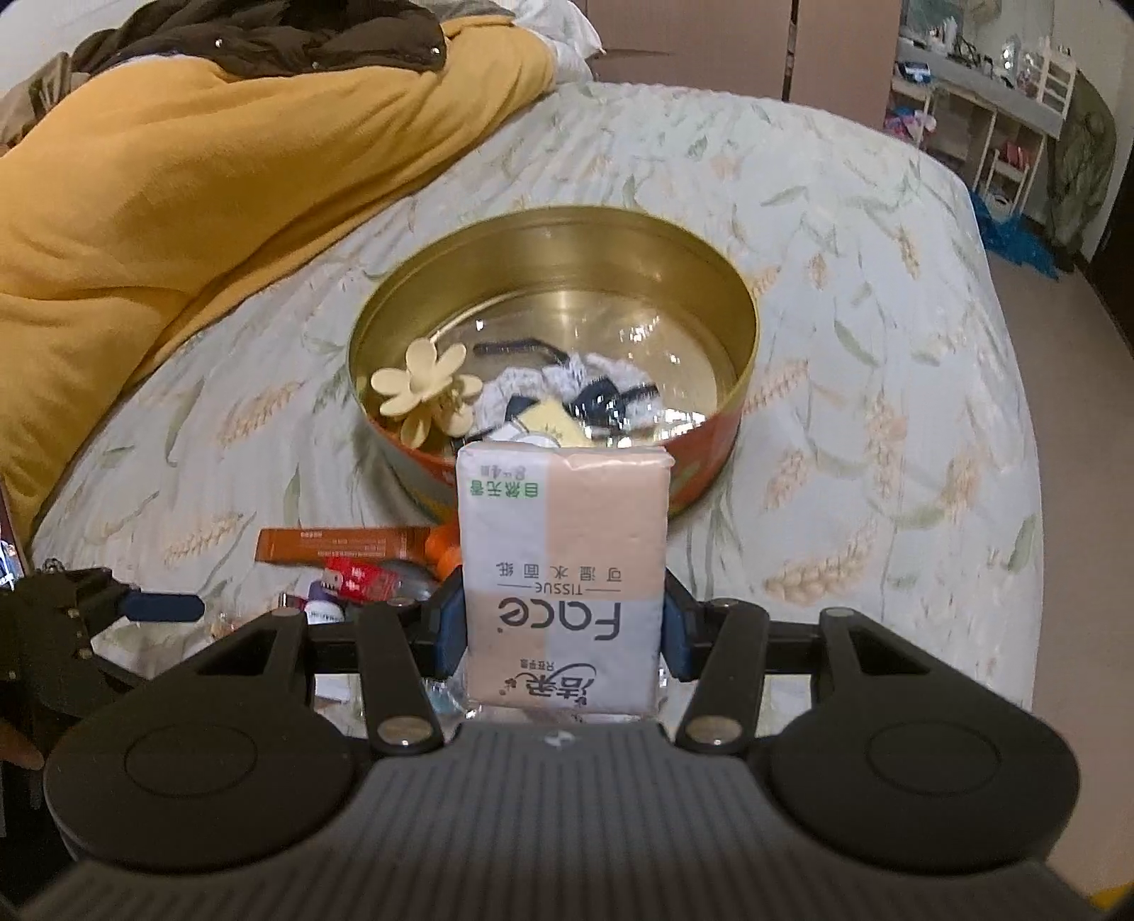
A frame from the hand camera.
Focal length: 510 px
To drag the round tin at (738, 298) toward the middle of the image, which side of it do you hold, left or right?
Left
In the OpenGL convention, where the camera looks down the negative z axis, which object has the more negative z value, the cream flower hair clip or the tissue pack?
The cream flower hair clip
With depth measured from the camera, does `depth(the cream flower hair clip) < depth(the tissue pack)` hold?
No
